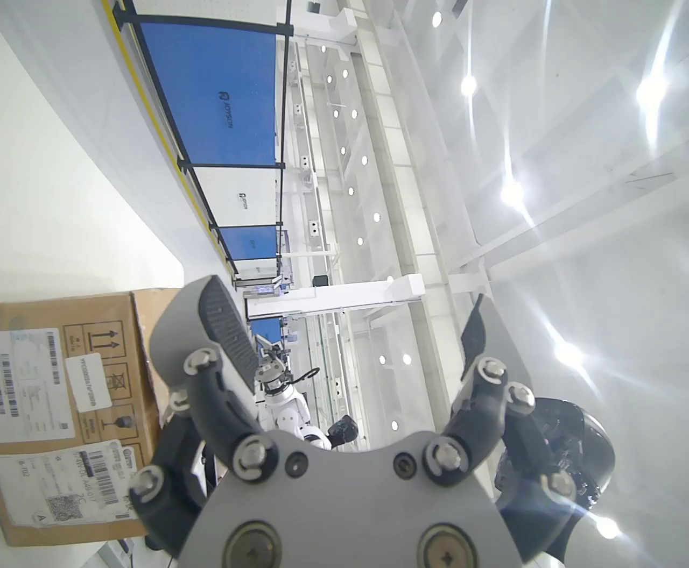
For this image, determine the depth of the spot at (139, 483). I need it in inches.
~2.4 inches.
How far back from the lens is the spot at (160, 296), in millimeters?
~265 millimeters.
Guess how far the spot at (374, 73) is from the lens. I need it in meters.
~5.992 meters.
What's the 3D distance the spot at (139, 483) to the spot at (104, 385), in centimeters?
~22.3 centimeters.
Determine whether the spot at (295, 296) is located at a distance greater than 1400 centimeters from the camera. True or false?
False.
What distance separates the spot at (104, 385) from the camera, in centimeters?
~21.0 centimeters.
